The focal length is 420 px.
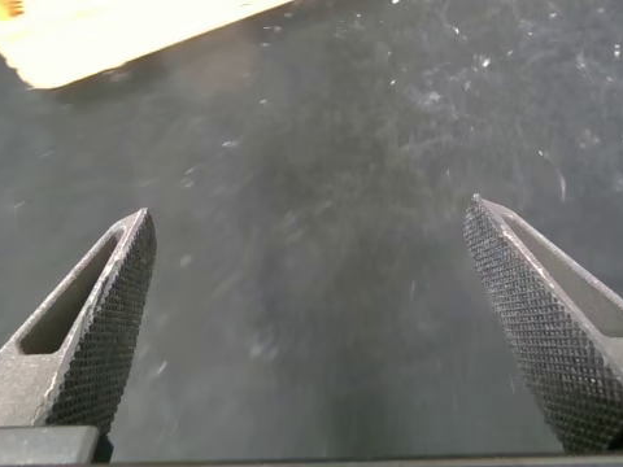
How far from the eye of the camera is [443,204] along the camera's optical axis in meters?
0.320

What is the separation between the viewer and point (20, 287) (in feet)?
0.968

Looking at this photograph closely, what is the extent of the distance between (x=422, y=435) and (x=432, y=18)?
0.320 m

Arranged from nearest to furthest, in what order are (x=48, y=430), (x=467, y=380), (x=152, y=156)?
(x=48, y=430), (x=467, y=380), (x=152, y=156)

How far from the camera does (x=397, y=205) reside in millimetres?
318

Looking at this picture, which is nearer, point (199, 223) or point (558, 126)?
point (199, 223)

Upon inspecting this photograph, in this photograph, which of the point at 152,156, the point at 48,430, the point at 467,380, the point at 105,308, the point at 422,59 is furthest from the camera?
the point at 422,59

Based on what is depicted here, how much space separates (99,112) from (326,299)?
0.234 m

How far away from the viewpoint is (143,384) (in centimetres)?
28.6

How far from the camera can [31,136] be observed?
318mm

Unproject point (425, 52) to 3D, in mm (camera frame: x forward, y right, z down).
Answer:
(345, 91, -146)

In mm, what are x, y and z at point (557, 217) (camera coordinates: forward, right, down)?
(321, 179, -12)

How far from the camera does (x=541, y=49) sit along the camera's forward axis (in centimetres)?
34.9

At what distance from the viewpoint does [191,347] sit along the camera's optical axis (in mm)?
292

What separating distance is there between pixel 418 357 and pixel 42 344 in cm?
26.3

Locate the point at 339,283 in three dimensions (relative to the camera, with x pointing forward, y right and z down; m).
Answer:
(0.305, 0.019, 0.036)

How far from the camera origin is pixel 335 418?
0.288 m

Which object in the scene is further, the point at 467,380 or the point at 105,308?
the point at 467,380

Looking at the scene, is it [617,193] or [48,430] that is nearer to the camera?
[48,430]

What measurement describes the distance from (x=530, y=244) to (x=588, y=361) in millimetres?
31

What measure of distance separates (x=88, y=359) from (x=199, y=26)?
32.2cm

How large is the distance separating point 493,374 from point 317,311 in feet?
0.417

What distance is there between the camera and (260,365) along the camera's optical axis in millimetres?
292
